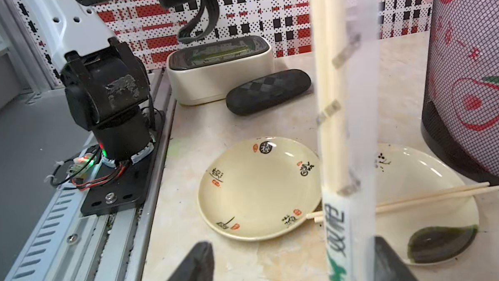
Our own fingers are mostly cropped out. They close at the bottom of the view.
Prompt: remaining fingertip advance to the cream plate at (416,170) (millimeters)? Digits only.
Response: 213

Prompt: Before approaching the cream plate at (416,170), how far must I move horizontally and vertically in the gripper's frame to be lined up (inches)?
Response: right 6.2, down 5.3

